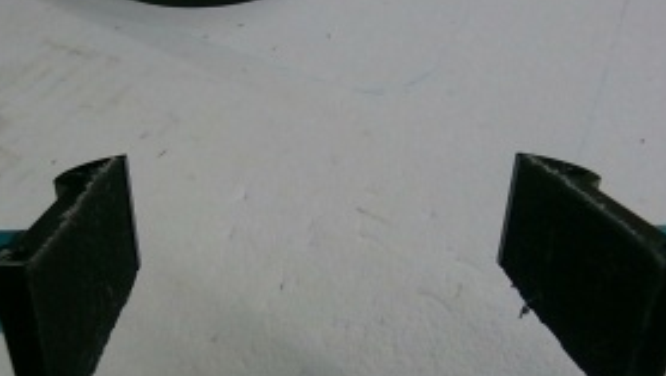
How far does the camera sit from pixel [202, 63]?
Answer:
10.0 in
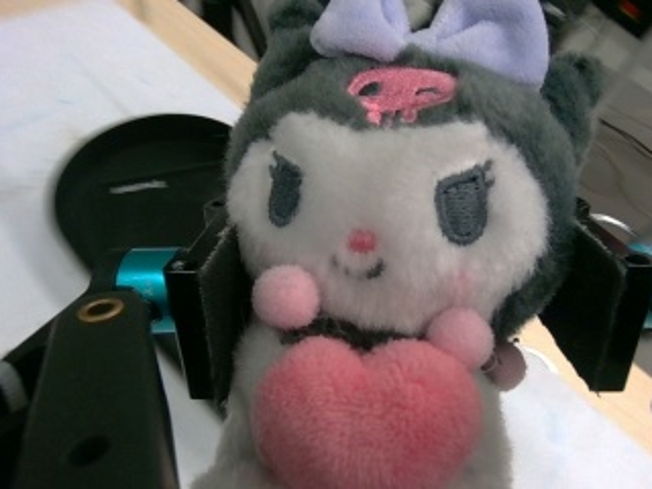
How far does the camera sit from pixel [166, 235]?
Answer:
12.5 in
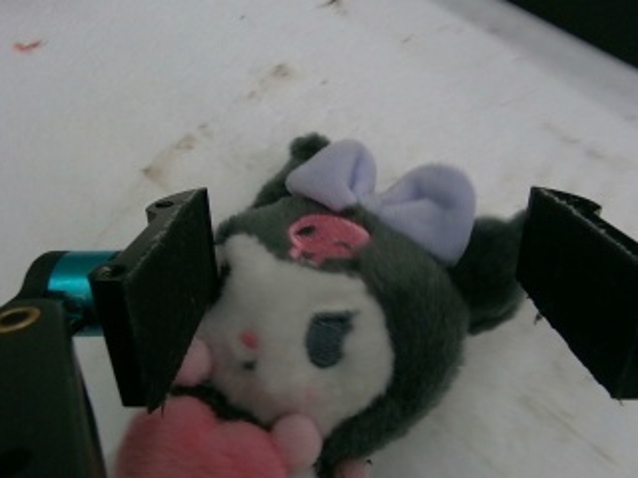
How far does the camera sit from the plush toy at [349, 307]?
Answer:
3.3 in
